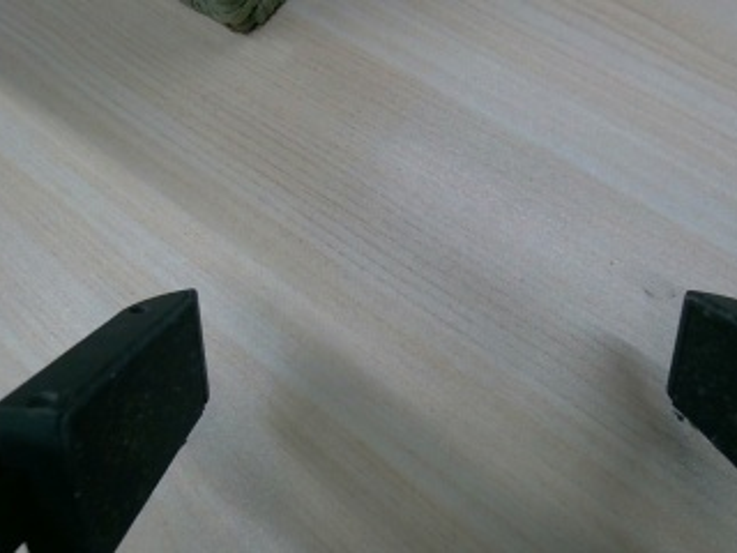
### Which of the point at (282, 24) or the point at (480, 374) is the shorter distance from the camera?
point at (480, 374)

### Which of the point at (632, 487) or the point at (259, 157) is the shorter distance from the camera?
point at (632, 487)

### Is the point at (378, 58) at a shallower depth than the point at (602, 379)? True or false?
False

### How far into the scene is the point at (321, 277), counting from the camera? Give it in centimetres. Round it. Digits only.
12

